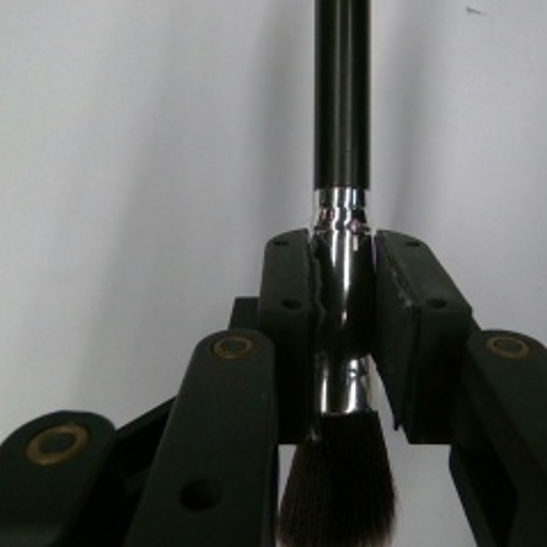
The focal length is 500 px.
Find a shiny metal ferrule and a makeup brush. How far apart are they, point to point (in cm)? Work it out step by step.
Shiny metal ferrule: at (340, 242), depth ≈ 8.9 cm
Makeup brush: at (338, 495), depth ≈ 8.5 cm
Difference in the image plane ≈ 4.4 cm
Depth difference = 8.9 - 8.5 = 0.4 cm
Total distance = √(difference in the image plane² + depth difference²) = √(4.4² + 0.4²) = 4.4 cm
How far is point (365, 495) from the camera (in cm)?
8.5
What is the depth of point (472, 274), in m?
0.147
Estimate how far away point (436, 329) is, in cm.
7.2
